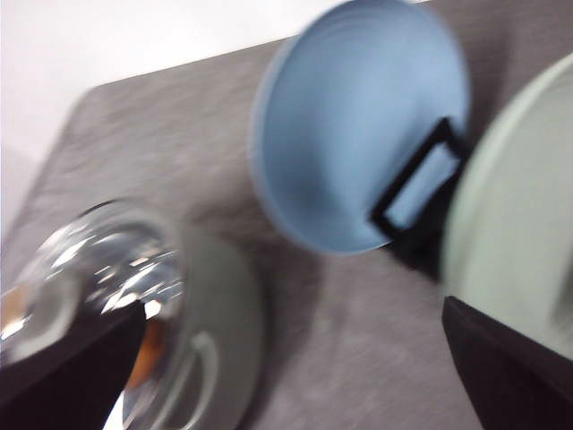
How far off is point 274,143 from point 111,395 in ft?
0.76

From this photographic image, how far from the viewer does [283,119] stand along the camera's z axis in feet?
1.00

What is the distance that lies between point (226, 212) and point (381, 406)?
0.963ft

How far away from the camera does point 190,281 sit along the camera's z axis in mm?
314

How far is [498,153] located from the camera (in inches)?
7.48

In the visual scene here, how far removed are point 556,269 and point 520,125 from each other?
12.4 cm

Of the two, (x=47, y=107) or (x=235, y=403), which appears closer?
(x=235, y=403)

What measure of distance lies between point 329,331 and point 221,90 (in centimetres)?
43.6

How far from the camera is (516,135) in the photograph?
193 millimetres

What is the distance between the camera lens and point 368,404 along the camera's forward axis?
34.0 centimetres

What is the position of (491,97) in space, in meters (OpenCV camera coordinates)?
(0.196, -0.116, 0.405)

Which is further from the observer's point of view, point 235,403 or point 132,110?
point 132,110

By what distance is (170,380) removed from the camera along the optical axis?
0.947ft

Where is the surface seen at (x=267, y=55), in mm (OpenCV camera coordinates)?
(-42, -246, 630)

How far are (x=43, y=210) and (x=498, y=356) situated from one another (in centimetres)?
85.9

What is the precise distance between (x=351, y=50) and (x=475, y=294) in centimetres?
20.2

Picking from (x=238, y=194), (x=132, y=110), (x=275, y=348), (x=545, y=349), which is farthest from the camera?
(x=132, y=110)

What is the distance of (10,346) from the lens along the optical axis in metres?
0.32

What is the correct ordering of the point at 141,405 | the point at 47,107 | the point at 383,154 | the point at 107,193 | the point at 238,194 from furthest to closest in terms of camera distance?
1. the point at 47,107
2. the point at 107,193
3. the point at 238,194
4. the point at 383,154
5. the point at 141,405

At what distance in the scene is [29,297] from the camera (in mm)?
309

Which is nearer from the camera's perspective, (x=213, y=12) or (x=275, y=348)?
(x=275, y=348)

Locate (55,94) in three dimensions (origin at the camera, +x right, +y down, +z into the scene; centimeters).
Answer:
(-57.5, -28.6, 97.7)

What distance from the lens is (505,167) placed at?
20.8 centimetres
